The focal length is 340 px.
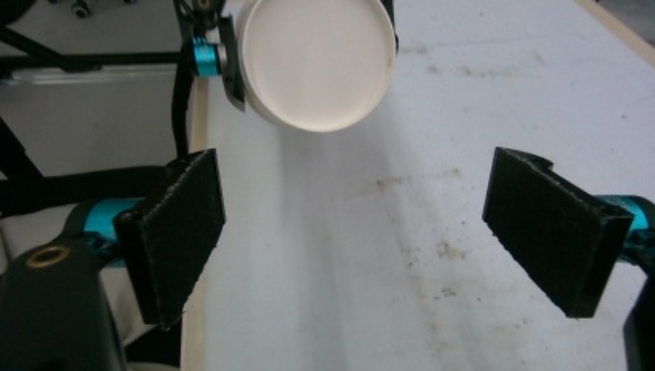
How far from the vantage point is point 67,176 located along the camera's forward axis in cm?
50.8

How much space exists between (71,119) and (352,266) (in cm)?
146.0

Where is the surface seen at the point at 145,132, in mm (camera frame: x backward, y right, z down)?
(-1241, -671, -200)

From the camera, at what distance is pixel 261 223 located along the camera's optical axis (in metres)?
0.255

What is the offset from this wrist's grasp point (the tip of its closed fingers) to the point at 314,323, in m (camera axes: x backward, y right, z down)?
(-0.103, -0.017, 0.080)

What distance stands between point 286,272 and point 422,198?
0.406 ft

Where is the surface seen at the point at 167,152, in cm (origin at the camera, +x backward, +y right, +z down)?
(-119.0, -56.6, -12.0)

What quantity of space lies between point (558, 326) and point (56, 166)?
1.426 m

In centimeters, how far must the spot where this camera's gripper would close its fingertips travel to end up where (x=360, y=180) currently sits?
17.1

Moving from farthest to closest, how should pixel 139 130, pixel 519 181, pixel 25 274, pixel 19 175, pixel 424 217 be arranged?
pixel 139 130
pixel 19 175
pixel 424 217
pixel 519 181
pixel 25 274

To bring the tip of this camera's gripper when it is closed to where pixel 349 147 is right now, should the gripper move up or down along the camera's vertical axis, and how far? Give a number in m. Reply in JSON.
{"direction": "up", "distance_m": 0.043}

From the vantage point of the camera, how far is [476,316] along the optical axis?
0.220 m

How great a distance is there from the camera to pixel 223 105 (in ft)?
1.078

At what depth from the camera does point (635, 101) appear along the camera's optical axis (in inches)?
13.93

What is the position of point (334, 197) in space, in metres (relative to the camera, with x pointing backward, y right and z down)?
(-0.271, 0.006, 0.009)

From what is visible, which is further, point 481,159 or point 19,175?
point 19,175

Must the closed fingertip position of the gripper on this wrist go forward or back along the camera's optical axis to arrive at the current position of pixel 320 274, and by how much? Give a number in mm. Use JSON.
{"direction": "forward", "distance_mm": 122}

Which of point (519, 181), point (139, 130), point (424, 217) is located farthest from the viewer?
point (139, 130)

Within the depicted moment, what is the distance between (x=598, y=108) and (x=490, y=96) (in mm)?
111

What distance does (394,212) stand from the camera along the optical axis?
264mm

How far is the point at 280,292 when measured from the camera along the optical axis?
226 mm

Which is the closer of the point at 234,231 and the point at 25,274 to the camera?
the point at 25,274

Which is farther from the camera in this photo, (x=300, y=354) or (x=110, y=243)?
(x=300, y=354)

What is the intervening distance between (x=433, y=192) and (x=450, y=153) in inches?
1.92

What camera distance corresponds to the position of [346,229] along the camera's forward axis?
0.836 feet

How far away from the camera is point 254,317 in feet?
0.708

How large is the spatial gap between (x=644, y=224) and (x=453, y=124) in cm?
26.6
